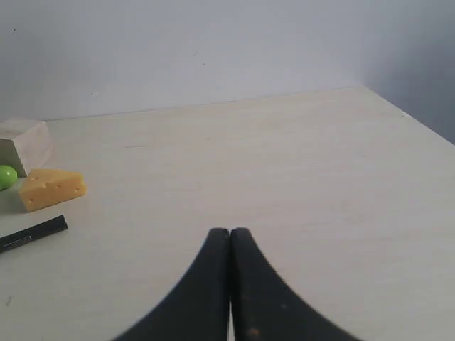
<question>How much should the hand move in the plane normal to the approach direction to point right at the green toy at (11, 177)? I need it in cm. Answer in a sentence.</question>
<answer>It's 28.1 centimetres left and 11.6 centimetres down in the gripper's frame.</answer>
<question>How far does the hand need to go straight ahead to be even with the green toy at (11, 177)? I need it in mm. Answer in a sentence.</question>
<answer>The forward distance from the fingertips along the gripper's axis to the green toy at (11, 177) is 330 millimetres.</answer>
